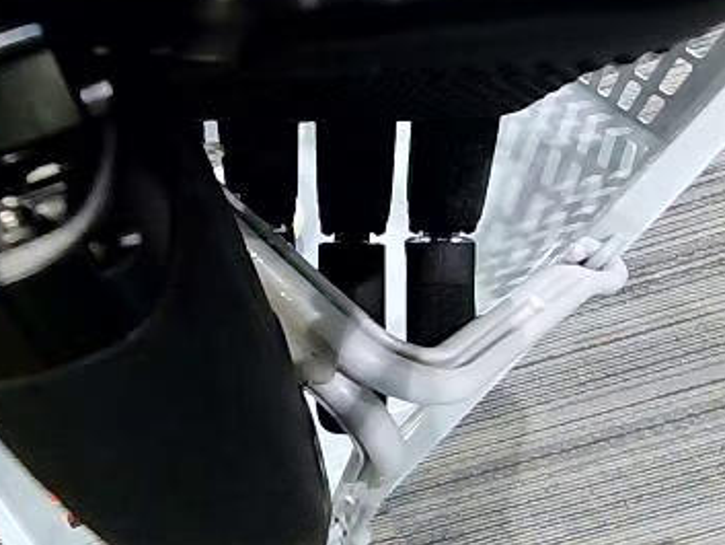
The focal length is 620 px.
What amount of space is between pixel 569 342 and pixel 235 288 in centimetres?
62.4

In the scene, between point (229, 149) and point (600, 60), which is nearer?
point (600, 60)

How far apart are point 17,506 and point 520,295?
23.9cm

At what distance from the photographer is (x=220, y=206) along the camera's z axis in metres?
0.063

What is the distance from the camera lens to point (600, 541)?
22.50 inches

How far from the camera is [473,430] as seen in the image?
0.617 meters

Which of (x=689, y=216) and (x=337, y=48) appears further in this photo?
(x=689, y=216)

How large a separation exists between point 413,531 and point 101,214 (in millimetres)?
595

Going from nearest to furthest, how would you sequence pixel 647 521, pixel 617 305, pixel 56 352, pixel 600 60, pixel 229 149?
pixel 56 352 → pixel 600 60 → pixel 229 149 → pixel 647 521 → pixel 617 305

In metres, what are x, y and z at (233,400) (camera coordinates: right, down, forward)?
(-0.014, 0.013, 0.063)

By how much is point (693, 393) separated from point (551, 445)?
143 millimetres

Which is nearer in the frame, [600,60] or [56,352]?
[56,352]

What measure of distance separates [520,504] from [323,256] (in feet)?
1.735

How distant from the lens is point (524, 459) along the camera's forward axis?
0.603 meters

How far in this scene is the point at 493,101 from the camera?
86 mm

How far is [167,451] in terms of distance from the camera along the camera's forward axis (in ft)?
0.195

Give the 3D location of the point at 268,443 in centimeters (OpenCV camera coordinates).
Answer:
(-1.1, 1.9, 6.9)

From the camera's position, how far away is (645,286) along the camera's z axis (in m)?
0.659

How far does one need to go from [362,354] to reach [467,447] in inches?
20.98

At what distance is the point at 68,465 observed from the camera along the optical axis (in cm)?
5.6

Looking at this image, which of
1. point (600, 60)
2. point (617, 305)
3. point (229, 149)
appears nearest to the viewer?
point (600, 60)

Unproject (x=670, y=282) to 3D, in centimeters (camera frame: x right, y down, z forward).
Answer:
(31.0, 1.2, 65.8)

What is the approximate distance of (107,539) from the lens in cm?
6.5
